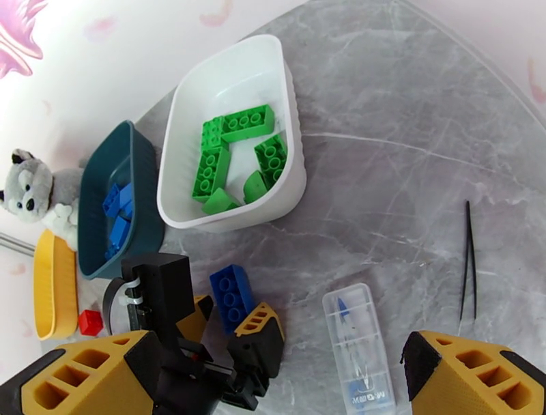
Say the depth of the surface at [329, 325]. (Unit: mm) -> About 229 millimeters
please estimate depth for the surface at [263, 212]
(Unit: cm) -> About 25.7 centimeters
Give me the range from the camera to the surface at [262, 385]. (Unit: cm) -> About 20.4 centimeters
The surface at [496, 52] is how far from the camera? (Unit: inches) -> About 9.5 inches
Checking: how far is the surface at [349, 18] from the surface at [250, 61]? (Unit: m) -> About 0.171 meters
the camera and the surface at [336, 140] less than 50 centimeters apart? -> Yes
